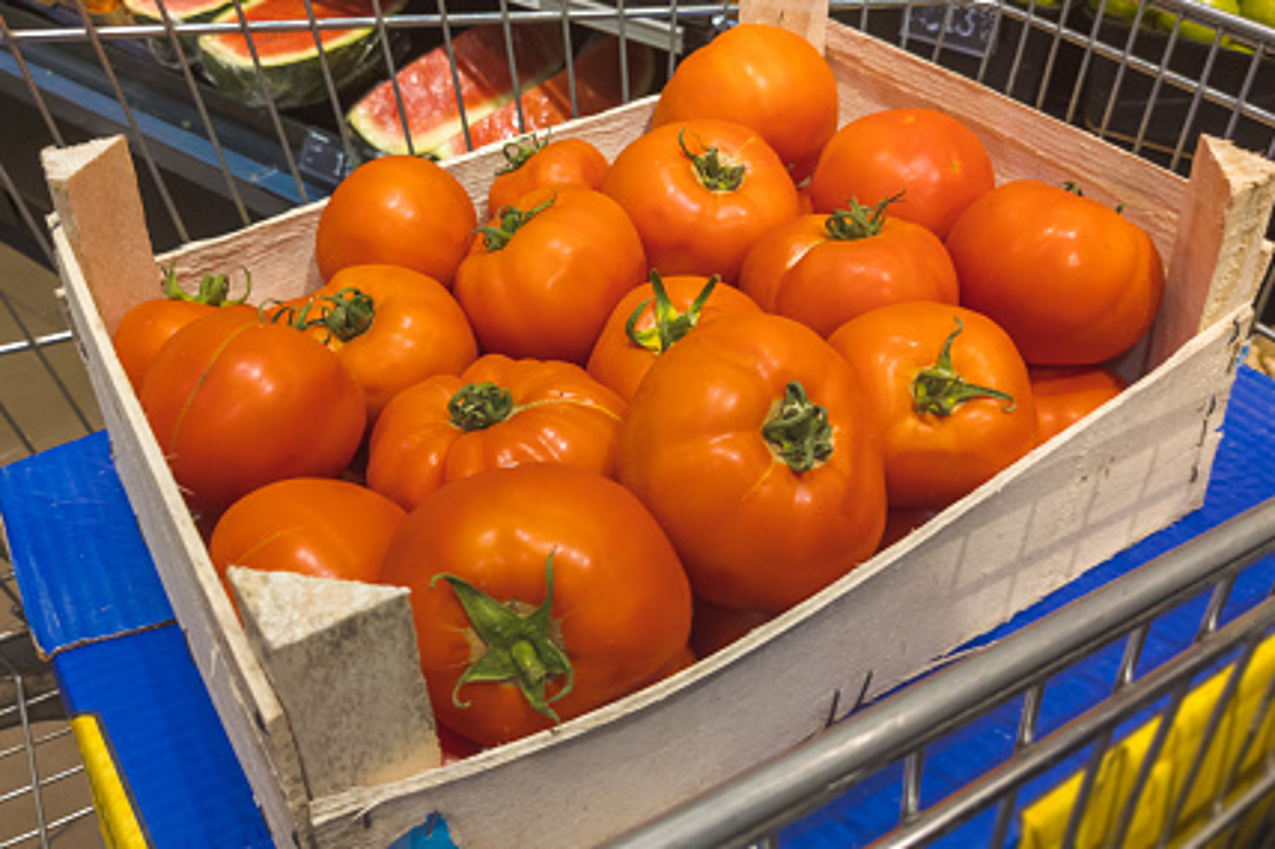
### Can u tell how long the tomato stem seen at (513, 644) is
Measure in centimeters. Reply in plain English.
Roughly 5.3 centimetres at its longest.

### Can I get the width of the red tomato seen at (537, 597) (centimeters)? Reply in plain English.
8.3 centimetres wide.

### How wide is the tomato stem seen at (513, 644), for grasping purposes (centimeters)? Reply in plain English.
The tomato stem seen at (513, 644): about 3.8 centimetres.

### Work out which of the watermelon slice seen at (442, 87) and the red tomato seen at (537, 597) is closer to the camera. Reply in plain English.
The closer one is the red tomato.

